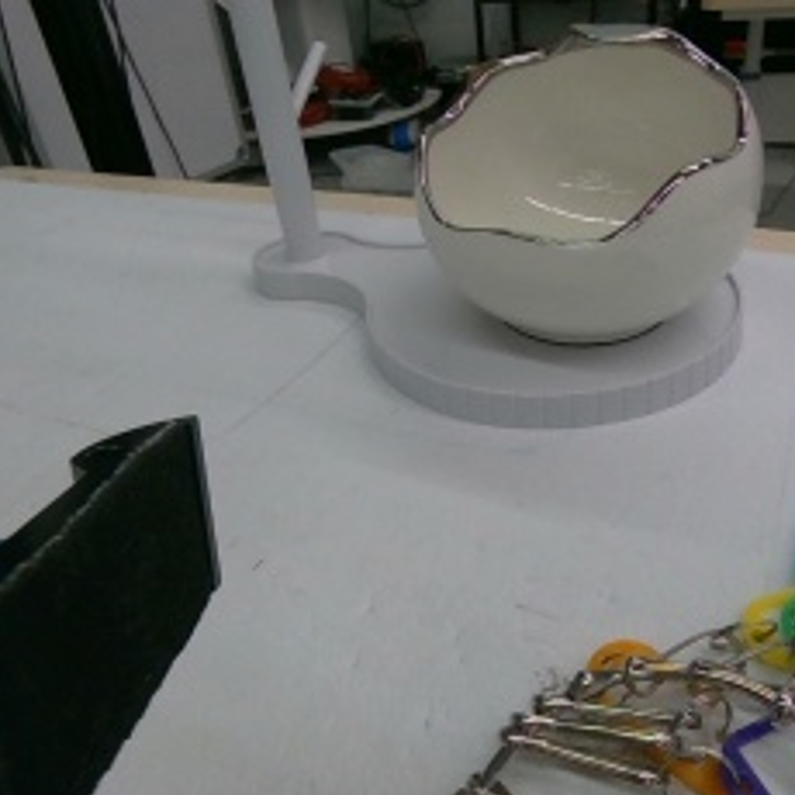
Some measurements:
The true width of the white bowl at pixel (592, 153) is 124 mm.
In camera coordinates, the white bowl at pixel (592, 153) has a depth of 333 mm.
